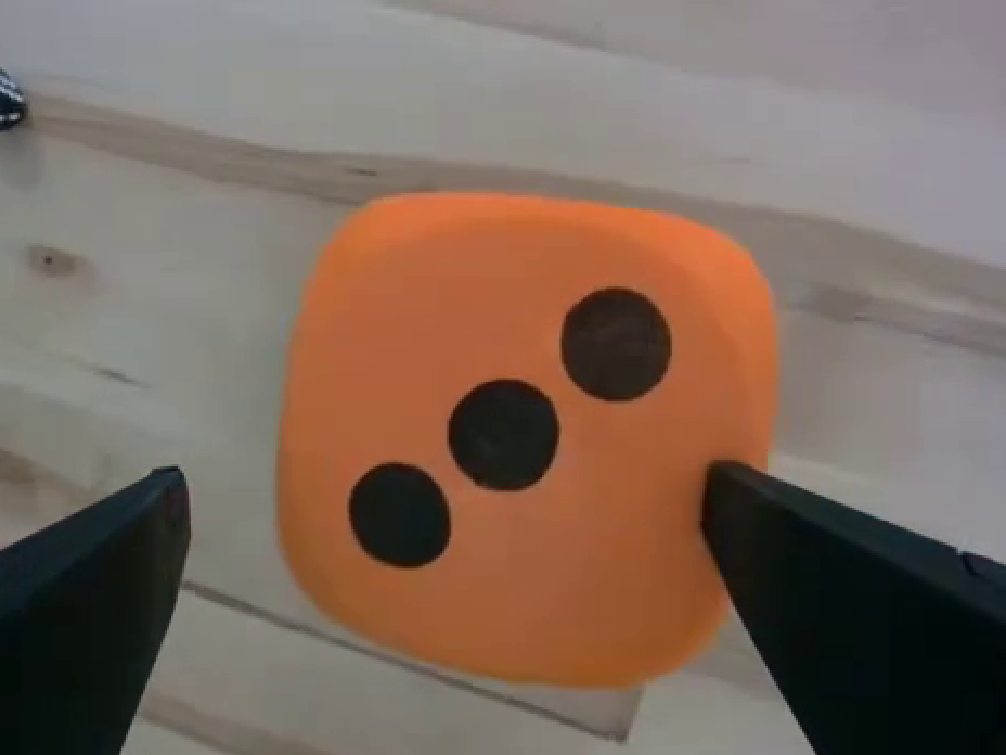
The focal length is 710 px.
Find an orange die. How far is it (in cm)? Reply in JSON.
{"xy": [523, 461], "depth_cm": 11.3}
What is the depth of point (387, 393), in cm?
11.5
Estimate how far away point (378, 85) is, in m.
0.193
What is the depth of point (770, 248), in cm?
17.8
